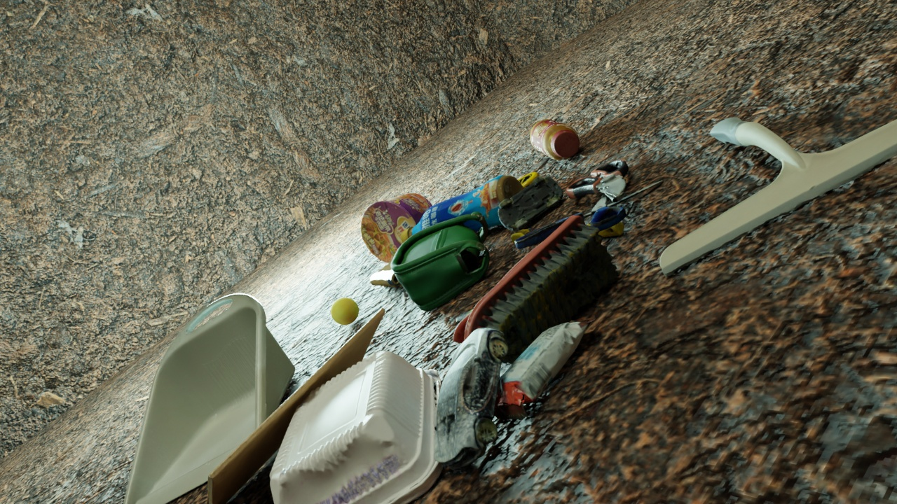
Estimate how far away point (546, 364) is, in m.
0.448
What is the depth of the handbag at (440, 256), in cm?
79.8
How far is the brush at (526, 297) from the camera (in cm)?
53.1
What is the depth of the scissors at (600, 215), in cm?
65.0
